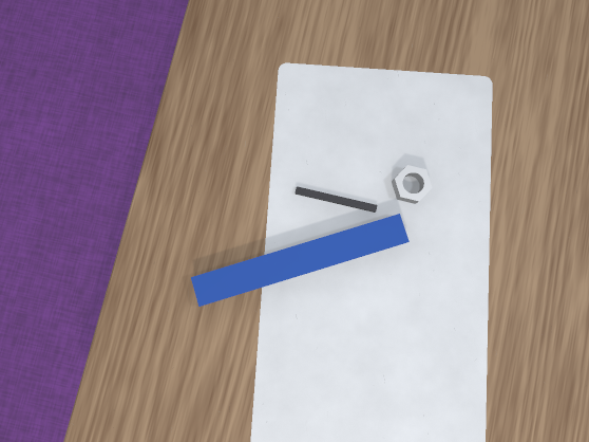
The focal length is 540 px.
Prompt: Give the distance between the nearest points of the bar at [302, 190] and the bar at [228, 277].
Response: Roughly 0.011 m.

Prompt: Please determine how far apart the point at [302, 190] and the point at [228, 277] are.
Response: Roughly 0.132 m.

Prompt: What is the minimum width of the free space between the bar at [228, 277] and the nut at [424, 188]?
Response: Roughly 0.020 m.

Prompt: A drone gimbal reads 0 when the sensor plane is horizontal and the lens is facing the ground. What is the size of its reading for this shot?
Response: Roughly 6 deg.

